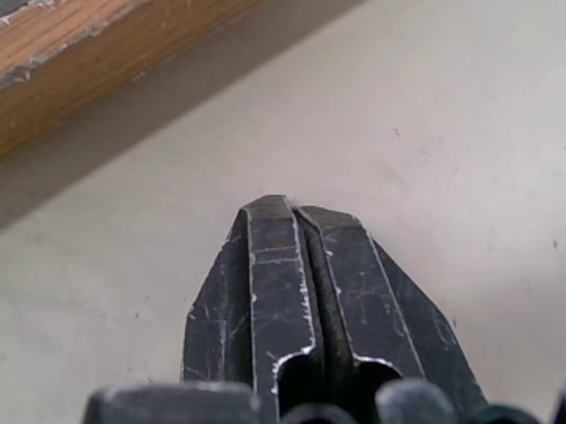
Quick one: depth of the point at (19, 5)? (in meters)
Depth: 0.107 m.

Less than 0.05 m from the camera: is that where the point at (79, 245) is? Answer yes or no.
No

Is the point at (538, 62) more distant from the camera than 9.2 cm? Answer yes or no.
Yes

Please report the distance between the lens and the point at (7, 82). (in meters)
About 0.104 m from the camera.

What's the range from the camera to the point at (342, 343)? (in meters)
Depth: 0.067 m.

